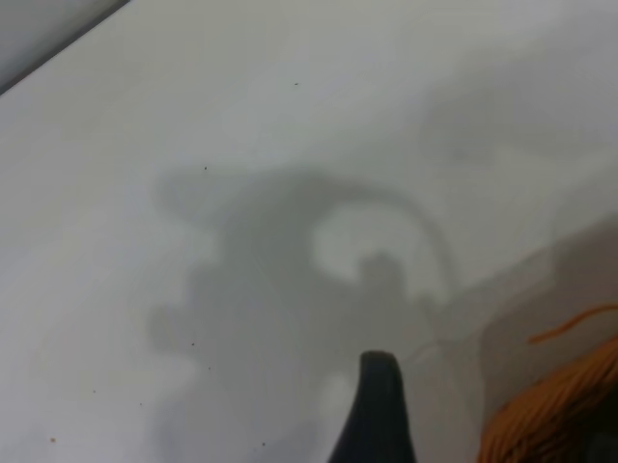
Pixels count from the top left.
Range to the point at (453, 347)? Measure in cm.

around 35.6cm

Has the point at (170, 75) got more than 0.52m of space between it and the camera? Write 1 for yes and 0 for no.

0

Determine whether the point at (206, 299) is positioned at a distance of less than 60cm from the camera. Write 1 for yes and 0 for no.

1

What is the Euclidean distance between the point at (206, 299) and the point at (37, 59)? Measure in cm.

around 17.2cm

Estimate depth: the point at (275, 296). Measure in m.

around 0.349m

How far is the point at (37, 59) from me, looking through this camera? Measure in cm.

around 34.9cm

